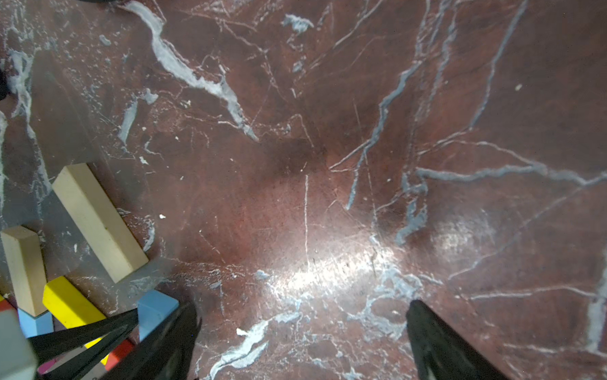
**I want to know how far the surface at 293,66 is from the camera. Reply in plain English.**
As far as I can tell, the surface at 293,66 is 117 mm from the camera.

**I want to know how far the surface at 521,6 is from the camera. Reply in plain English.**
As far as I can tell, the surface at 521,6 is 86 mm from the camera.

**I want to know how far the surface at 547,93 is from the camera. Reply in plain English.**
As far as I can tell, the surface at 547,93 is 91 mm from the camera.

